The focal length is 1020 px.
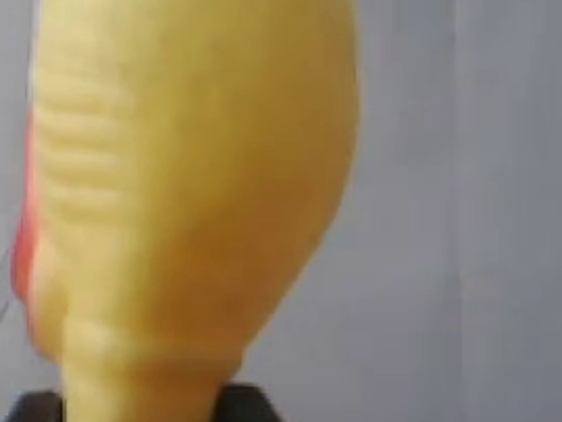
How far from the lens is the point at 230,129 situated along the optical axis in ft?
0.318

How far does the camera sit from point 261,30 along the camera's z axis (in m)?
0.097

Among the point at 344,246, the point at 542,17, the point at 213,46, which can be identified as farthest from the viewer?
the point at 344,246

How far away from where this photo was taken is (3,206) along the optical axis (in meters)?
0.605

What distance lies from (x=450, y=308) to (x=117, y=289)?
516mm

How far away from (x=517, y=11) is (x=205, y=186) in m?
0.468

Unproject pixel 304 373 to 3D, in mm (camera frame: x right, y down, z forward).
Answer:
(14, 97, 625)

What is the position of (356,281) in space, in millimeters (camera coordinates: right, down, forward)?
(43, 40, 598)

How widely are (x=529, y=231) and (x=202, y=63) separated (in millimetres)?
506

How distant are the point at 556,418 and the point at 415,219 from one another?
0.487ft

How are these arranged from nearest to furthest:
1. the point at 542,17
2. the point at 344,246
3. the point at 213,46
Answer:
the point at 213,46
the point at 542,17
the point at 344,246

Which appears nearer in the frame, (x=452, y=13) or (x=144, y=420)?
(x=144, y=420)

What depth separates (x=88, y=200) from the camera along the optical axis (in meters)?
0.099

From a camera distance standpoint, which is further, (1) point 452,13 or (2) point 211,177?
(1) point 452,13

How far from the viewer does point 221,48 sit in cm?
9.6

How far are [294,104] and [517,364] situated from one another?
1.767 feet

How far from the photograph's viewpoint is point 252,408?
0.104m

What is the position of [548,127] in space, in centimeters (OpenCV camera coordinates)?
(13.7, -4.4, 55.9)

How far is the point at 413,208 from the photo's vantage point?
1.899 feet

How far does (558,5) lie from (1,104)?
0.305 m

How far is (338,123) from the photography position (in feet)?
0.340

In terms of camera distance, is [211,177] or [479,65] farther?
[479,65]

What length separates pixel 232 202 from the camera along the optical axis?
99 mm
